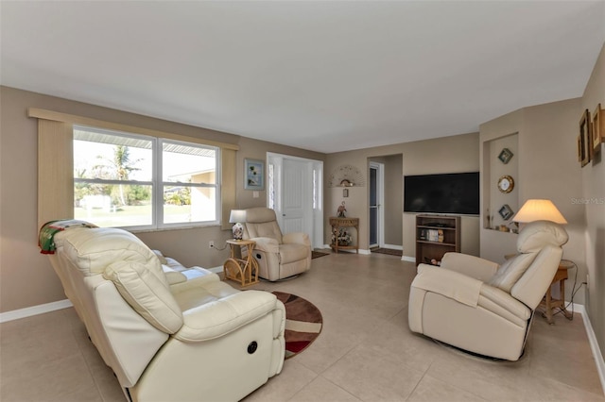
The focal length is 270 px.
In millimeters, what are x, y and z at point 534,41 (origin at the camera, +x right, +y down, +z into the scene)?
(1624, -1121, 1893)

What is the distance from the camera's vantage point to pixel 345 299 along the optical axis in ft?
10.5

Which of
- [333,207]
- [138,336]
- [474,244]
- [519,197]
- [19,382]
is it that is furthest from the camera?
[333,207]

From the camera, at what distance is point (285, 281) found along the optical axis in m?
3.90

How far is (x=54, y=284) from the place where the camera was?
9.59 ft

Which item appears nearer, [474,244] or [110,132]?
[110,132]

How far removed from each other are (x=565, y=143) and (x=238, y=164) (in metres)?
4.30

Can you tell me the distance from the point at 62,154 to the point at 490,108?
493 cm

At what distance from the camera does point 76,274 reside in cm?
128

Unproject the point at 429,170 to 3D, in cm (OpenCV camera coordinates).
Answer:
(231, -56, 491)

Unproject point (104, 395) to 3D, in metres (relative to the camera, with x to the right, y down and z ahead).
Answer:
(-1.22, 1.20, 1.66)

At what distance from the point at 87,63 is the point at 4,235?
194cm

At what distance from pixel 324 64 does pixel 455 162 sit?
3459mm

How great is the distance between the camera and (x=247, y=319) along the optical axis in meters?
1.51

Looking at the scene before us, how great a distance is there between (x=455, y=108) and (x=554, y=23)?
5.25 feet

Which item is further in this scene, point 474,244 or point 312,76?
point 474,244

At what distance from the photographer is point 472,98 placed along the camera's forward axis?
2.95 m

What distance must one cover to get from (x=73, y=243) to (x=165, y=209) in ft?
9.01

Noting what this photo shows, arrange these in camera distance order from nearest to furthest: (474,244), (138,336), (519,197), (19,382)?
(138,336) < (19,382) < (519,197) < (474,244)

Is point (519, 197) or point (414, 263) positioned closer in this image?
point (519, 197)

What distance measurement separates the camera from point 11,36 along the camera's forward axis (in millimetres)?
1833

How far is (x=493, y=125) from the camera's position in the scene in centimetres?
367

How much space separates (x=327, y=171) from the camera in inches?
257
